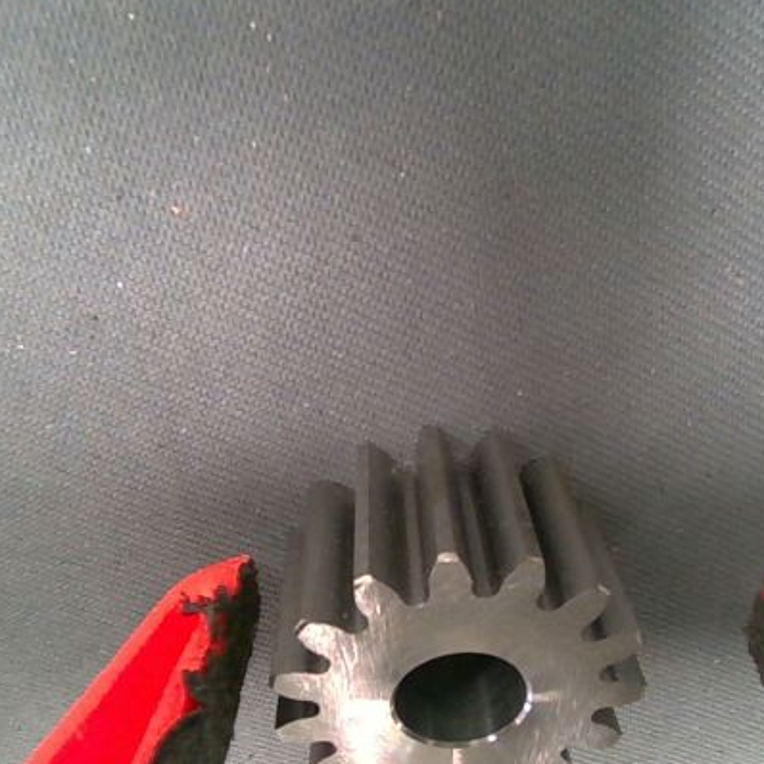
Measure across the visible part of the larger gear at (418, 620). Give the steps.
True span ≈ 3.8 cm
Edge pixels: (280, 633), (626, 603)
Span in the image = sqrt((626 - 280)^2 + (633 - 603)^2) = 347 px
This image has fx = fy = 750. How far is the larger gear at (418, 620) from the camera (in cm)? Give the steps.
Distance from the camera = focal length * true span / span in the image = 750 * 3.8 / 347 = 8.2 cm
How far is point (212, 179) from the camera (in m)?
0.078
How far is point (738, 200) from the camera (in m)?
0.083
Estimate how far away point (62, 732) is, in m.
0.066
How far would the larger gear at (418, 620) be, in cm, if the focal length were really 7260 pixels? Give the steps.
Distance from the camera = focal length * true span / span in the image = 7260 * 3.8 / 347 = 79.5 cm
